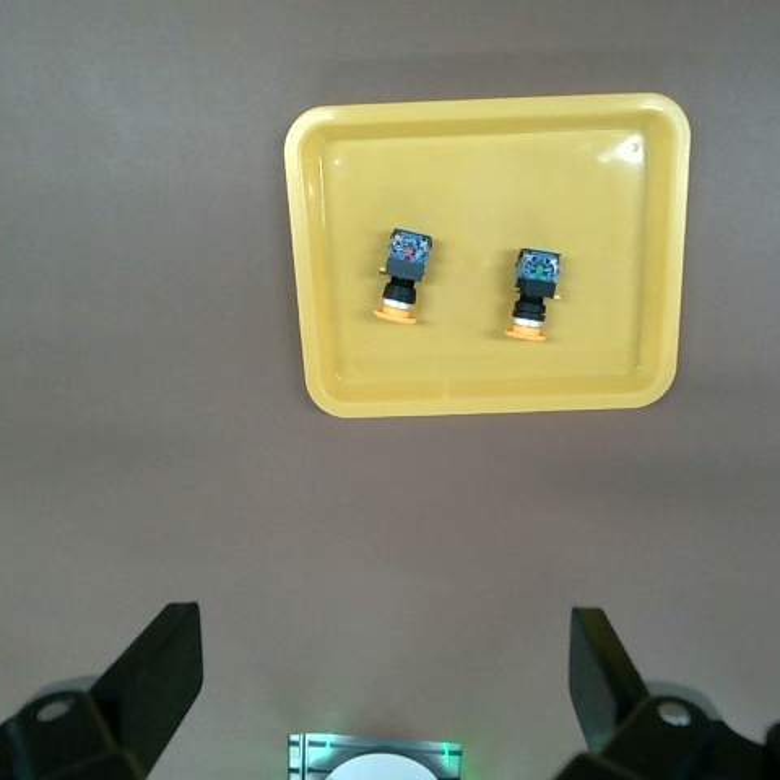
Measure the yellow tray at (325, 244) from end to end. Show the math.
Real size ≈ 33.4 cm
Edges: (295, 263), (683, 248)
Apparent size = √((683 - 295)² + (263 - 248)²) = 388 px
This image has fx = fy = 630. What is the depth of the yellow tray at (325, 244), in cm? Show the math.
Depth = focal length · real size / apparent size = 630 · 33.4 / 388 = 54.2 cm
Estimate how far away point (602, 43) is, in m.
0.518
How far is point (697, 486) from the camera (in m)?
0.617
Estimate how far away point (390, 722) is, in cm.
69.3
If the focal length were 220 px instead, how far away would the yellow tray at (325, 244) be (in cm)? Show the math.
Depth = focal length · real size / apparent size = 220 · 33.4 / 388 = 18.9 cm
